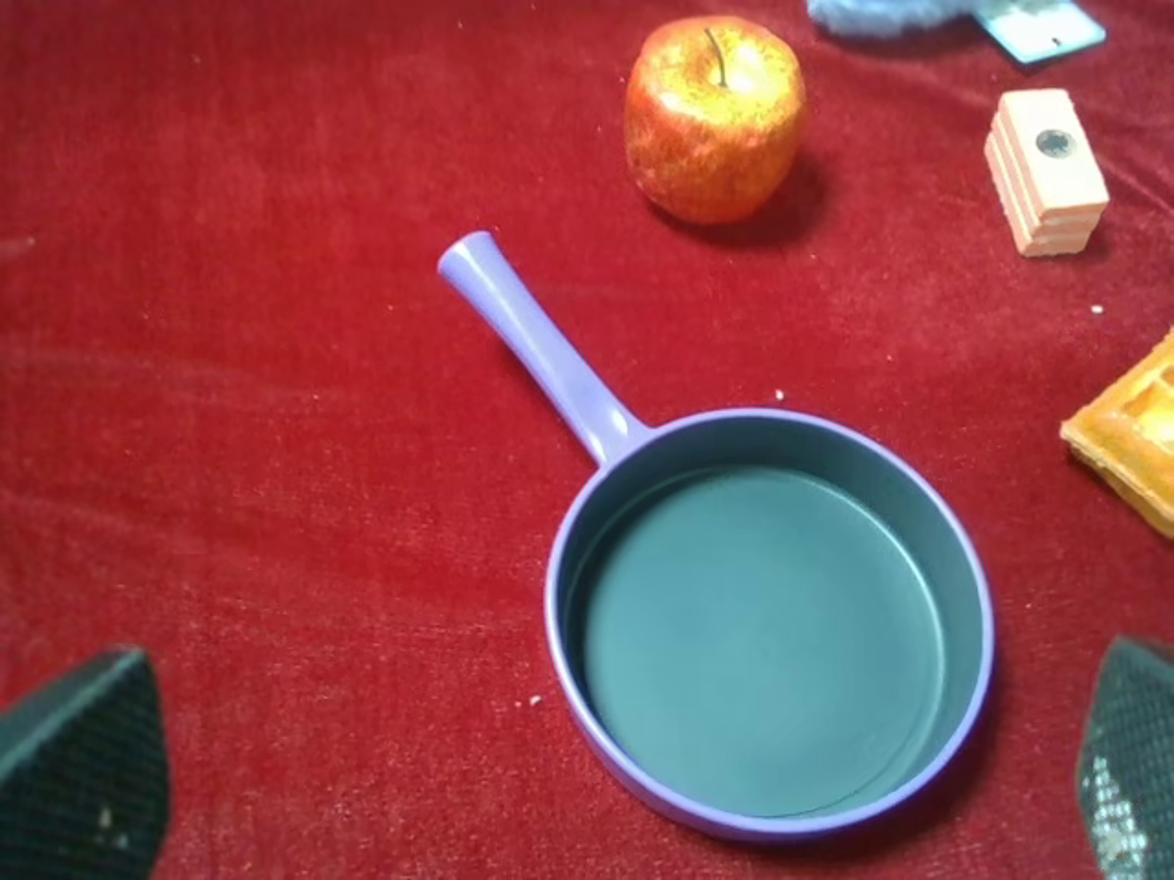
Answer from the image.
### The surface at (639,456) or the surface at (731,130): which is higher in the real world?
the surface at (731,130)

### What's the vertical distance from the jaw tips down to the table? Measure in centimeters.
about 25.4 cm

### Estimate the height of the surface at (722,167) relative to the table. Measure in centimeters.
about 4.8 cm

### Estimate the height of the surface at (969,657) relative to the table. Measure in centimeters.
about 2.5 cm

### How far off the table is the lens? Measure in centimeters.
about 37.7 cm

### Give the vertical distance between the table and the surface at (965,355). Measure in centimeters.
about 0.0 cm

